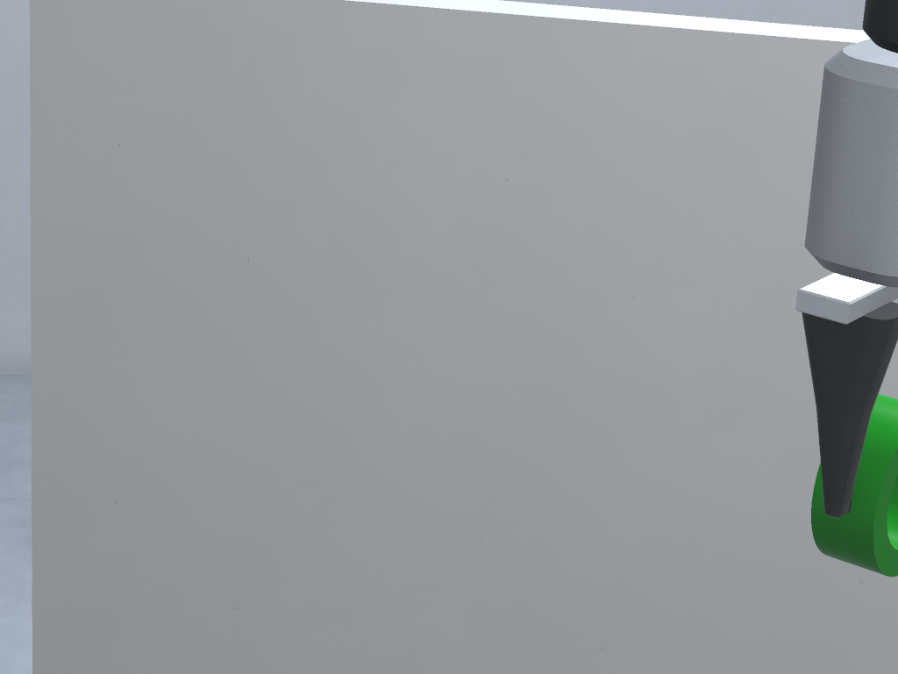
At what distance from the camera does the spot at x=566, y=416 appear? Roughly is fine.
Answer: 82 centimetres
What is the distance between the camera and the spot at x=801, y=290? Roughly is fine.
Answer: 60 centimetres
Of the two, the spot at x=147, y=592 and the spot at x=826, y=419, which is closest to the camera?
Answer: the spot at x=826, y=419
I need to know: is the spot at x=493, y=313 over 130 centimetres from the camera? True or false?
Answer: false
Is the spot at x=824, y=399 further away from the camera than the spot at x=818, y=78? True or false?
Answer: false
